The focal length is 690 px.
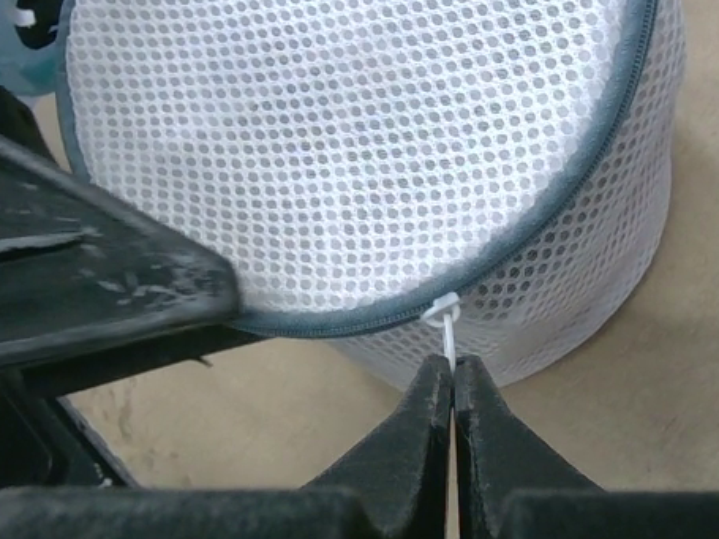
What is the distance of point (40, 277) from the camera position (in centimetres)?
15.2

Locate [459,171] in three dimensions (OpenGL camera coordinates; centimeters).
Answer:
(2.3, 2.3, -15.9)

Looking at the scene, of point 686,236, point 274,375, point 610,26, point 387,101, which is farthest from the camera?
point 274,375

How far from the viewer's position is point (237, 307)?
0.506 ft

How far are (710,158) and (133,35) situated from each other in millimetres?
189

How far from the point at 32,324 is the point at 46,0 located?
45.7cm

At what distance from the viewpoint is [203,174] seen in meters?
0.182

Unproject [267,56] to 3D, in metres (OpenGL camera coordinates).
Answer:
(-0.022, 0.053, -0.177)

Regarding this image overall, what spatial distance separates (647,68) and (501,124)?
0.116 feet

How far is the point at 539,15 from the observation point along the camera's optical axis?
15.3 cm

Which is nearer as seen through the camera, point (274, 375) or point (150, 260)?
point (150, 260)

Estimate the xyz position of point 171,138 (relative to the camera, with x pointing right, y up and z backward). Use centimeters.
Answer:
(-4.7, 3.3, -18.6)

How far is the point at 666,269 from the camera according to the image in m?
0.228

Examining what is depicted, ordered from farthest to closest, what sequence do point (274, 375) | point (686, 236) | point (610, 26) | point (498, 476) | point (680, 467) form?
point (274, 375) > point (686, 236) > point (680, 467) > point (610, 26) > point (498, 476)

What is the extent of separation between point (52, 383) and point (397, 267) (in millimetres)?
129

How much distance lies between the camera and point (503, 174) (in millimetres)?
154

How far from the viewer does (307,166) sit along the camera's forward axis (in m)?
0.172

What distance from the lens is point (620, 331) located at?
0.757ft

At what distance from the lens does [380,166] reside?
0.544 feet

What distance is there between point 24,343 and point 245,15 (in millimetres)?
93

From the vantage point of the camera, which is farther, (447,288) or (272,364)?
(272,364)

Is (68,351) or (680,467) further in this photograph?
(680,467)

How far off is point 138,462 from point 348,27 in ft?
0.940
